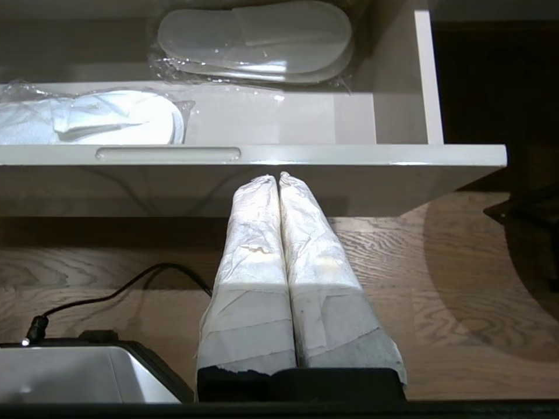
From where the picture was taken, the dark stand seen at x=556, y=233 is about 91.0 cm away.
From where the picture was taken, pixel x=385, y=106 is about 49.9 cm away.
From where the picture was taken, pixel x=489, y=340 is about 88.0 cm away.
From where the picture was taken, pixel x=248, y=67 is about 51.8 cm away.
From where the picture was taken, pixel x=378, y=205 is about 44.7 cm away.
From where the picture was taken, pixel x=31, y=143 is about 45.8 cm away.
